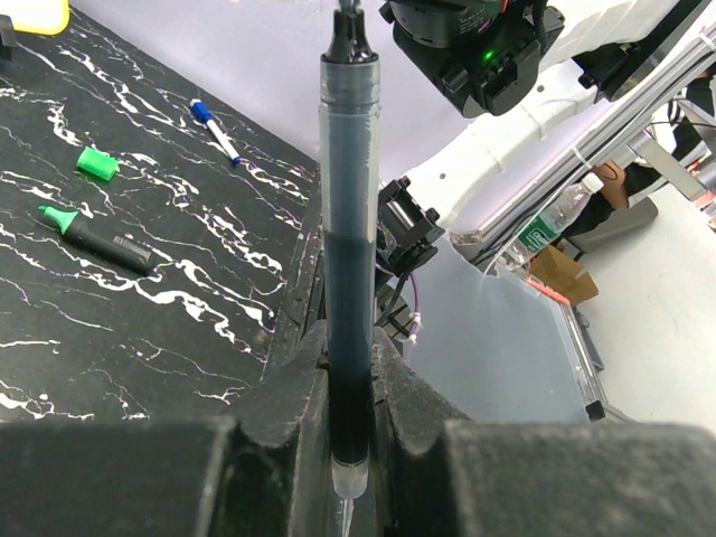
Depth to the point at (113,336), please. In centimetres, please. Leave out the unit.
37.4
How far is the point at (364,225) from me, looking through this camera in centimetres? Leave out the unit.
8.9
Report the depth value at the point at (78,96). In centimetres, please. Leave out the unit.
52.5
